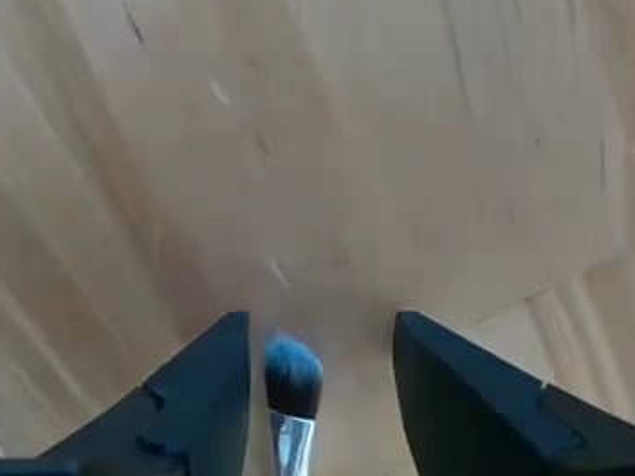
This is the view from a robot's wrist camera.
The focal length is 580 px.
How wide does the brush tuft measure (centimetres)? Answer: 1.1 cm
